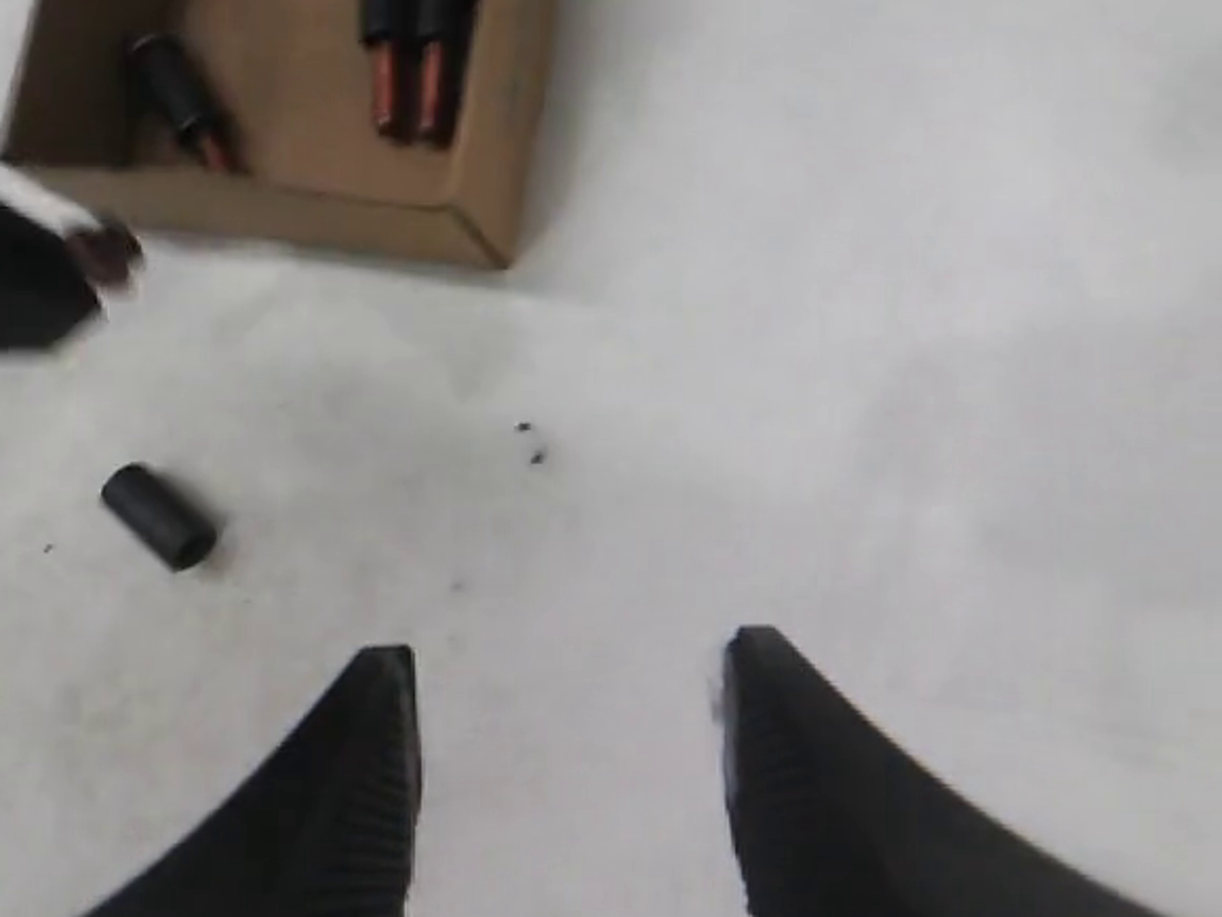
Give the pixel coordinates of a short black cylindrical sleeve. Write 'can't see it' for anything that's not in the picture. column 161, row 515
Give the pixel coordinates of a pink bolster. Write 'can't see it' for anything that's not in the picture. can't see it
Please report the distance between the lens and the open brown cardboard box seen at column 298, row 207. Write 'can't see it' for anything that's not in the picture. 29.3 cm
